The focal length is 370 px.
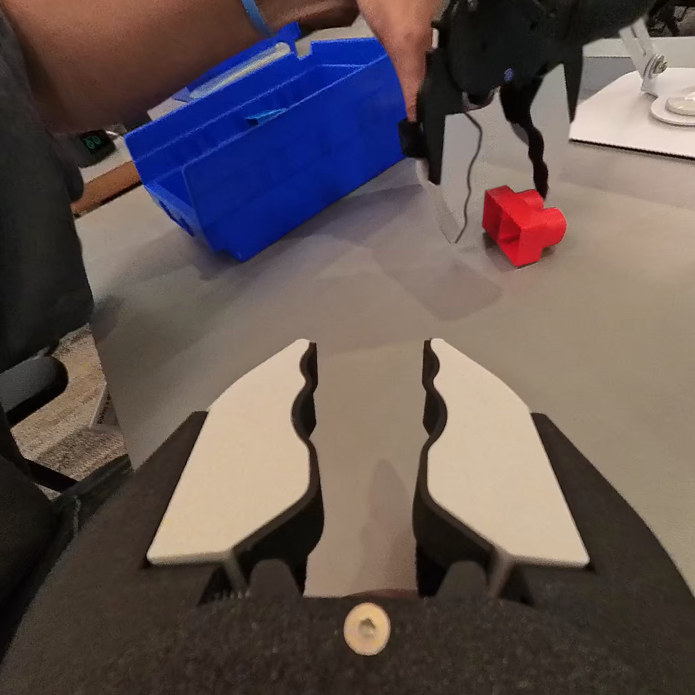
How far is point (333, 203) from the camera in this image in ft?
1.426

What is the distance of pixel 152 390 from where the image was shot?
1.012 ft

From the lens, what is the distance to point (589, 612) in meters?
0.050

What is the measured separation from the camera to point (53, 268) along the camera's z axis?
1.052 feet

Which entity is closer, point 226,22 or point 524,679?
point 524,679

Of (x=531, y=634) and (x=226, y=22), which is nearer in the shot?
(x=531, y=634)

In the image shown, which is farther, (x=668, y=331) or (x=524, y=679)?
(x=668, y=331)

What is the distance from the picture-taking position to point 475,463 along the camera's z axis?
7.5cm

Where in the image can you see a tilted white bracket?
(644,57)

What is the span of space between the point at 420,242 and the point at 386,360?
5.39 inches

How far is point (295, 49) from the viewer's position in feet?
3.141

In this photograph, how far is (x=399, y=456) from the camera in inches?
8.07

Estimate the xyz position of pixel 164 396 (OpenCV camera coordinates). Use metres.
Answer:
(-0.141, 0.040, 0.299)

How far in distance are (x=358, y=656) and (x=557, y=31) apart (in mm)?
220

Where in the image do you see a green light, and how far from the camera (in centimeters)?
(93, 143), 73.2 centimeters

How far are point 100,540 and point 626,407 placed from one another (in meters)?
0.223

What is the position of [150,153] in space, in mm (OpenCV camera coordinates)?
(-233, -231, 482)

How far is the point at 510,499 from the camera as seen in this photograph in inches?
2.65

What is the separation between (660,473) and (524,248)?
0.168 meters
